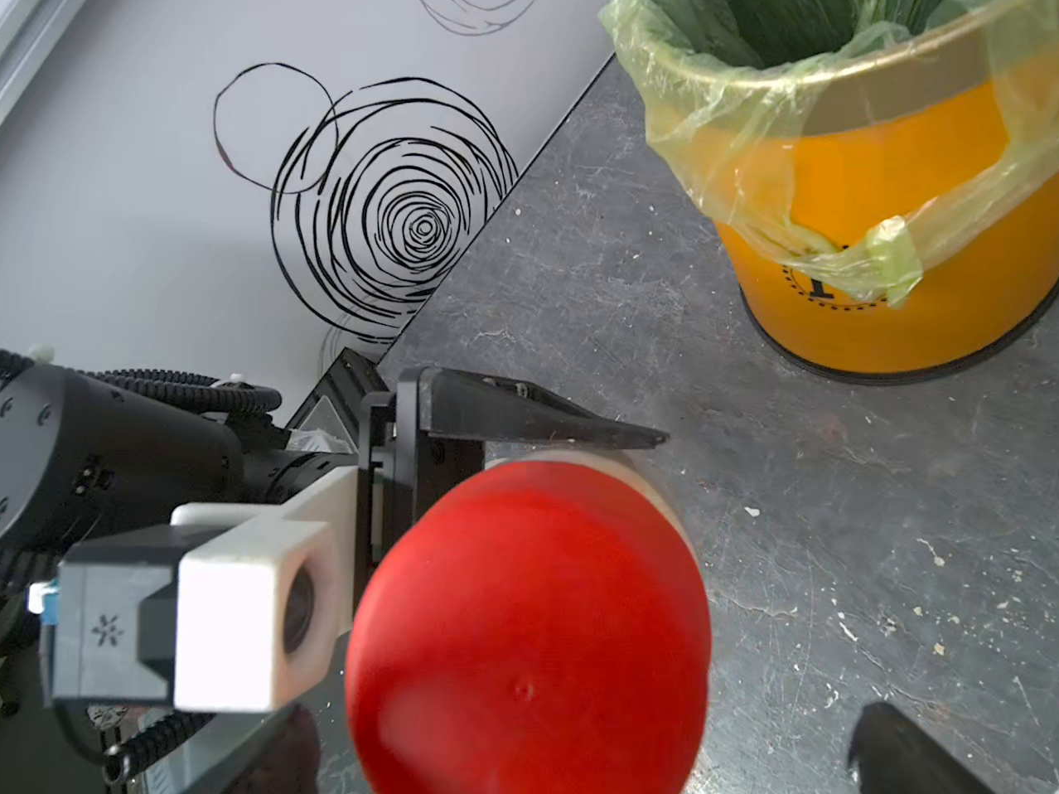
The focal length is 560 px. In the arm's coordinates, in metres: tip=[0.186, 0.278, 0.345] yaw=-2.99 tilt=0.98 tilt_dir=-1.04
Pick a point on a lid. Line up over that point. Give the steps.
Lid: at (524, 694)
Going straight down, the gripper lands at: (592, 730)
Offset right in the picture ~ -0.007 m
Offset up in the picture ~ 0.006 m
Picture right, in the arm's axes = (cos(yaw), sin(yaw)) = (cos(-2.99), sin(-2.99)) = (-0.989, -0.151)
Picture up, in the arm's axes = (-sin(yaw), cos(yaw)) = (0.151, -0.989)
Move = offset right * picture right + offset up * picture up = -0.007 * (-0.989, -0.151) + 0.006 * (0.151, -0.989) = (0.008, -0.005) m
Target = tip + move = (0.186, 0.278) + (0.008, -0.005) = (0.194, 0.273) m
Distance to move = sqrt(0.008**2 + (-0.005)**2) = 0.009 m
Lined up to begin with (within 0.02 m)? 0.009 < 0.02, so yes
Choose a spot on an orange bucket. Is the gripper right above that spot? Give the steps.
Orange bucket: at (905, 220)
Going straight down, the gripper lands at: (592, 730)
Offset right in the picture ~ 0.078 m
Offset up in the picture ~ 0.178 m
Picture right, in the arm's axes = (cos(yaw), sin(yaw)) = (cos(-2.99), sin(-2.99)) = (-0.989, -0.151)
Picture up, in the arm's axes = (-sin(yaw), cos(yaw)) = (0.151, -0.989)
Move = offset right * picture right + offset up * picture up = 0.078 * (-0.989, -0.151) + 0.178 * (0.151, -0.989) = (-0.050, -0.188) m
Target = tip + move = (0.186, 0.278) + (-0.050, -0.188) = (0.136, 0.090) m
Distance to move = sqrt((-0.050)**2 + (-0.188)**2) = 0.195 m
Lined up (within 0.02 m)? 0.195 >= 0.02, so no
